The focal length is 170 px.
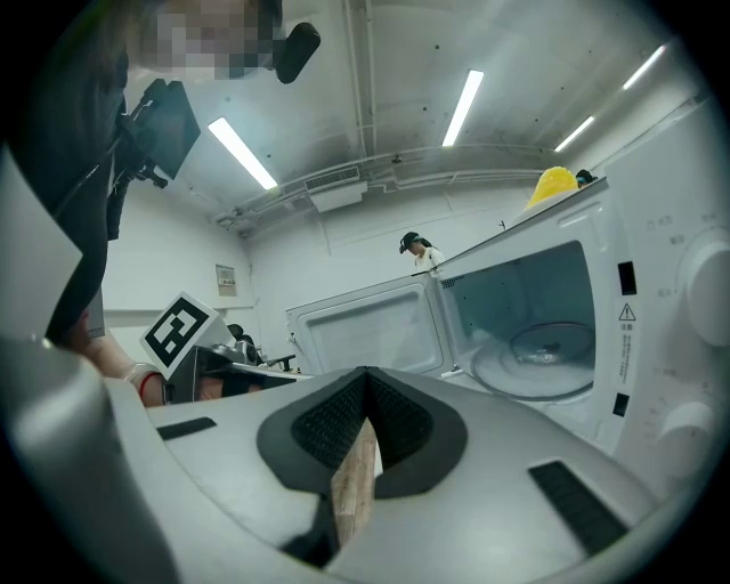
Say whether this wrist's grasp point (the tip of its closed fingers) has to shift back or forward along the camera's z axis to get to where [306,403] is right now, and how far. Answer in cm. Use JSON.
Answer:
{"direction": "back", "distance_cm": 4.3}

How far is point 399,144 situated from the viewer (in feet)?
7.61

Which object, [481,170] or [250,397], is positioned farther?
[481,170]

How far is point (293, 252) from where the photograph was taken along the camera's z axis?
10.370ft

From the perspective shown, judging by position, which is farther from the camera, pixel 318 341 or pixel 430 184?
pixel 430 184

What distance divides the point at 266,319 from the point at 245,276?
1.03 m

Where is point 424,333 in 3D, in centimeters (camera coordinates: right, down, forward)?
(12.7, 10.1, 35.7)

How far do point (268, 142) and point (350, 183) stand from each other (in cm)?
138.6

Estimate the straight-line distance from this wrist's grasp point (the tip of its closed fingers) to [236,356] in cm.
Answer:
12.3

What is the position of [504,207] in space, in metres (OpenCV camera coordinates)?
(2.901, -1.688, 2.839)

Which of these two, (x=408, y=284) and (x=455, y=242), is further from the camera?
(x=455, y=242)

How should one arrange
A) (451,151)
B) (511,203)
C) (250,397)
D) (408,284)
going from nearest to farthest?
1. (250,397)
2. (408,284)
3. (451,151)
4. (511,203)

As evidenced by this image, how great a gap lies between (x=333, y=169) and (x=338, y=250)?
1.38m

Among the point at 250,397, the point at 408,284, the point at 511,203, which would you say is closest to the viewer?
the point at 250,397

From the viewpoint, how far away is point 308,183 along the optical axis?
2.44 metres

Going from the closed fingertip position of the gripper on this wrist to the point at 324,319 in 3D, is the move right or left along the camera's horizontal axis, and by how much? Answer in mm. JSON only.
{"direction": "left", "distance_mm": 88}

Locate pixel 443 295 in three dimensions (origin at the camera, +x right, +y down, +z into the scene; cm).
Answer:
(16.2, 1.8, 34.5)

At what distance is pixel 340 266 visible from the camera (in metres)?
3.05

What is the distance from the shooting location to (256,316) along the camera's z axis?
10.585 feet

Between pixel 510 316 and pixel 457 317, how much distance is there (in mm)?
174

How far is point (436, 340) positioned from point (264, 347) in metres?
3.66

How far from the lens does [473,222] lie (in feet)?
9.51

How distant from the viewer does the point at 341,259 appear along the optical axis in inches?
120.29

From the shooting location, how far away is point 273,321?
3075 millimetres

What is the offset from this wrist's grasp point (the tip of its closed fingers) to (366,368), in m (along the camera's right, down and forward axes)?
(0.007, -0.002, -0.004)

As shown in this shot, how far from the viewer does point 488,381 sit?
22.2 centimetres

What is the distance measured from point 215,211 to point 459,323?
3861 millimetres
